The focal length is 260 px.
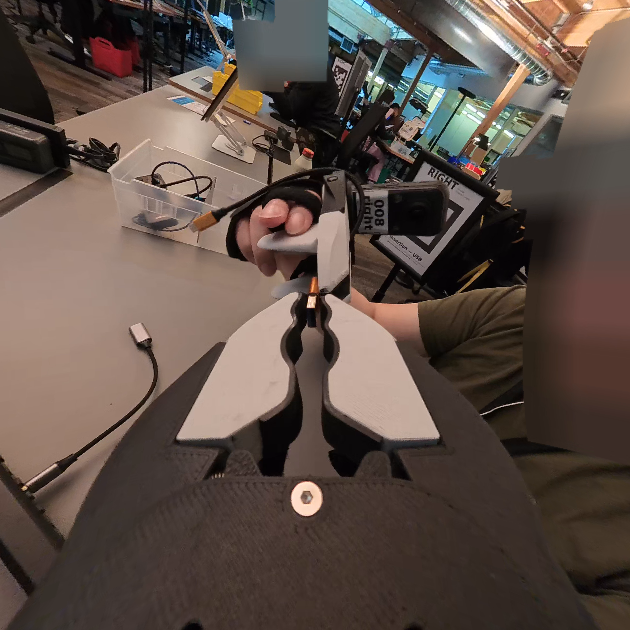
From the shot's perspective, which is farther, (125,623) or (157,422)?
(157,422)

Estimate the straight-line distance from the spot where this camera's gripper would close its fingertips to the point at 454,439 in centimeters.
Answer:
9.5

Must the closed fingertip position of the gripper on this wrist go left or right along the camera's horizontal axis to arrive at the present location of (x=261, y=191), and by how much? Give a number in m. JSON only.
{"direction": "left", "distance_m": 0.041}

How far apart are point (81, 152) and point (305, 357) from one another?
2.051 feet

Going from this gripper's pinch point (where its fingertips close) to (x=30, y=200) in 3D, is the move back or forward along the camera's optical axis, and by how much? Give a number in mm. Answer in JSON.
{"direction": "forward", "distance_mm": 307}

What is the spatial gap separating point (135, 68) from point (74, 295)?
5311 mm

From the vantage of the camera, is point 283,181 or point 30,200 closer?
point 283,181

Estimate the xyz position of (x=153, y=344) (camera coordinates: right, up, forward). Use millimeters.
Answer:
(-222, -40, 362)

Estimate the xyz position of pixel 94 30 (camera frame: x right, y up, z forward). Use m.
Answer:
(-2.555, 3.295, 3.060)

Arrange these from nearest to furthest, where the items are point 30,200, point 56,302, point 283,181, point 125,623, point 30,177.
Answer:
point 125,623, point 283,181, point 56,302, point 30,200, point 30,177

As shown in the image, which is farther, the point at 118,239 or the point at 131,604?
the point at 118,239

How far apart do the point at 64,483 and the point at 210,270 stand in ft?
1.195

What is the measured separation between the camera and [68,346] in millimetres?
316

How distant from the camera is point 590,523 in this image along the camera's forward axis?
0.252 m

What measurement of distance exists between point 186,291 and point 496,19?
23.230 feet

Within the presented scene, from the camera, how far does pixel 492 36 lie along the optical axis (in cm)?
463.5

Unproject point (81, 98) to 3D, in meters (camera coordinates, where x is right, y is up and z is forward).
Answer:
(-2.179, 2.014, 2.463)

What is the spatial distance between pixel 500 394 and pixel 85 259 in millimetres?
651

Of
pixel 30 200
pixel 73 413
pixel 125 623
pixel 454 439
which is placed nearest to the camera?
pixel 125 623

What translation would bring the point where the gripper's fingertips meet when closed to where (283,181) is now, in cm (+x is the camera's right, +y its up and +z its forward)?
(-2.4, 9.4, 6.1)

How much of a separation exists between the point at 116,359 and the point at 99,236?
263 mm

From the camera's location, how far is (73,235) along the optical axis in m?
0.436

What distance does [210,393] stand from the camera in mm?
76

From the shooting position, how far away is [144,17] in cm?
224.3

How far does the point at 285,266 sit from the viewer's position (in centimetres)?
22.7

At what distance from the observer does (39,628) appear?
0.128ft

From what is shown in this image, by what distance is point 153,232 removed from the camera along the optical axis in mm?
515
